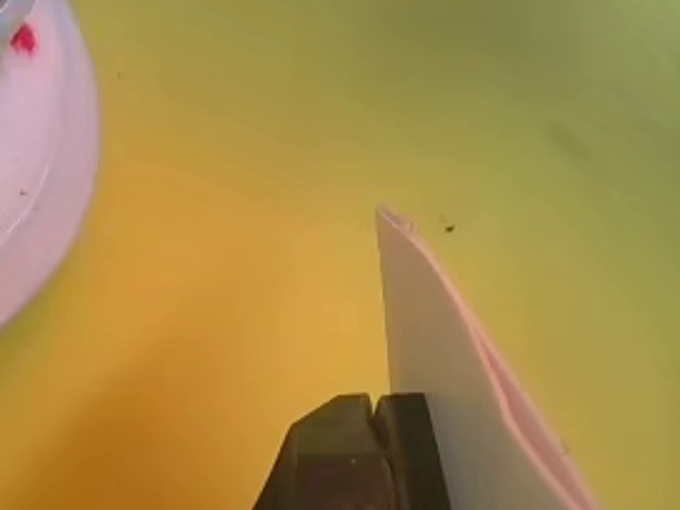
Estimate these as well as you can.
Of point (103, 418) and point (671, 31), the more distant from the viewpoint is point (671, 31).
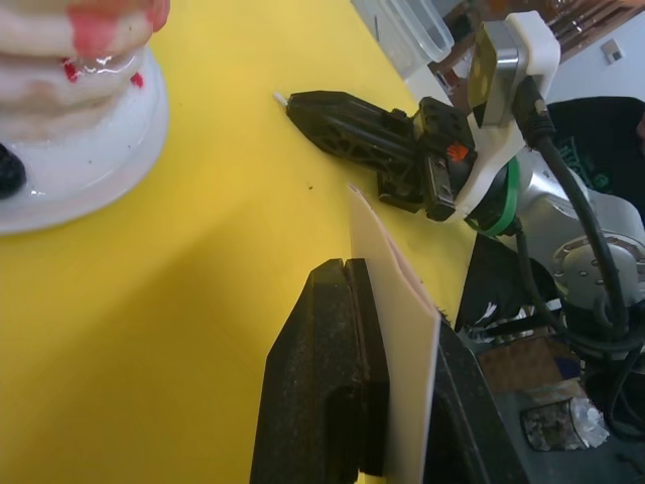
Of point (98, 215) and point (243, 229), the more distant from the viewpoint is point (243, 229).
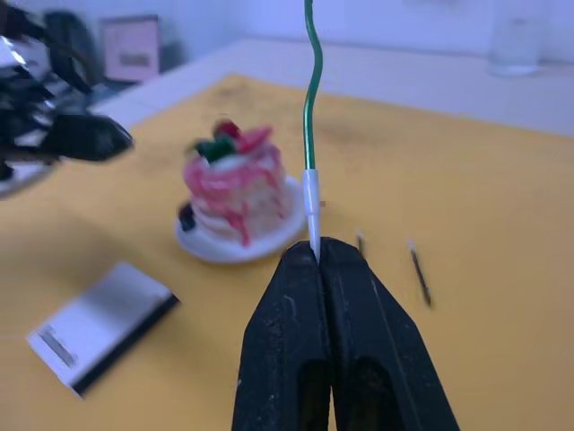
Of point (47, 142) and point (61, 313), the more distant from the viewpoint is point (61, 313).
